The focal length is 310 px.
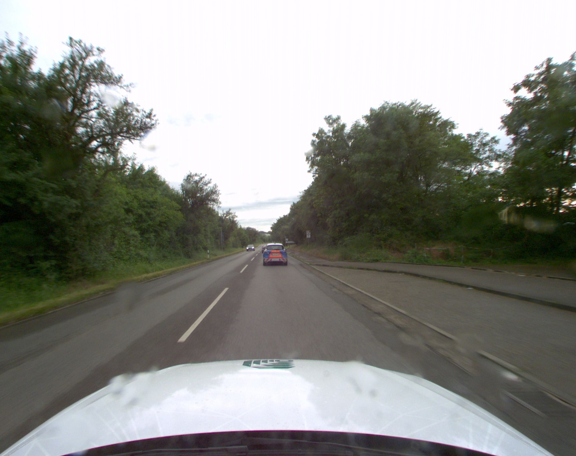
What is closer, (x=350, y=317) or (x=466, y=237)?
(x=350, y=317)

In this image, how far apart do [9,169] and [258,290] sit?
37.1 feet

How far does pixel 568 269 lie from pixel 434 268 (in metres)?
6.43

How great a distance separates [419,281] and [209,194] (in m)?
25.6

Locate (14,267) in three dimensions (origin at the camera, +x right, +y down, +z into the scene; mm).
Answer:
(-10580, 1488, 11077)

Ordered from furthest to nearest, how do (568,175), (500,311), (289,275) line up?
1. (568,175)
2. (289,275)
3. (500,311)

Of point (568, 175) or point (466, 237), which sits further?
point (466, 237)

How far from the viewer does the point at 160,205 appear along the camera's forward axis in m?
27.6

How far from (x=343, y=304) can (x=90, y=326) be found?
565cm

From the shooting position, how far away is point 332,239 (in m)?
31.1

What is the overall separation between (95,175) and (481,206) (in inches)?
843

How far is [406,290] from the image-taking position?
9484 mm

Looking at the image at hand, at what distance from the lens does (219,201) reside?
119 feet

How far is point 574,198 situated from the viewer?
62.5ft

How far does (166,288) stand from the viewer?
36.4ft

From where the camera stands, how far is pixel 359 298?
28.2ft

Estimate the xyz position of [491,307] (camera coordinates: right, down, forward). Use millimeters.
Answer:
(4306, 1694, 6918)

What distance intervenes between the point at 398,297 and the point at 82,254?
13704 millimetres

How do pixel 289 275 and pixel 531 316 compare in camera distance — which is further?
pixel 289 275

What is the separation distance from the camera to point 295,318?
20.7 ft

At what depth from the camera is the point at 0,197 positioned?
1094cm

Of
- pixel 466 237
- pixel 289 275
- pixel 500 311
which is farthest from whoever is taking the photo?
pixel 466 237

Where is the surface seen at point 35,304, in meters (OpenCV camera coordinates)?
(-6.90, 2.04, 7.84)
